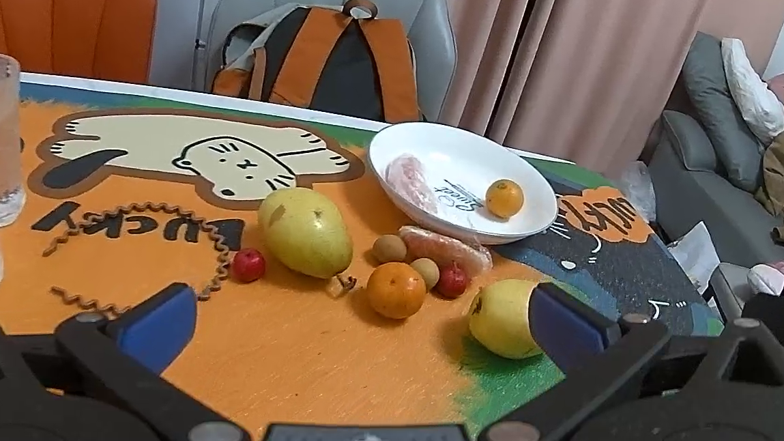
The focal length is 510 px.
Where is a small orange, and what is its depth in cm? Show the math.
Position in the image: (394, 289)
Edges: (370, 277), (422, 303)
Apparent size = √((422 - 370)² + (303 - 277)²) = 58 px
Actual size ≈ 4.2 cm
Distance = focal length · actual size / apparent size = 510 · 4.2 / 58 = 36.9 cm
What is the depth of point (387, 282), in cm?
35.7
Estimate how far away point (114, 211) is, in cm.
38.4
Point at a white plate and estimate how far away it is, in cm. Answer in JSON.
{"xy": [462, 162], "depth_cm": 57.5}
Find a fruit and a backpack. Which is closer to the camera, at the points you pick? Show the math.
Fruit: pixel (303, 227), depth ≈ 35.8 cm
Backpack: pixel (307, 57), depth ≈ 84.0 cm
Compare the depths: 35.8 < 84.0
Closer to the camera: fruit
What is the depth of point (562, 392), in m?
0.066
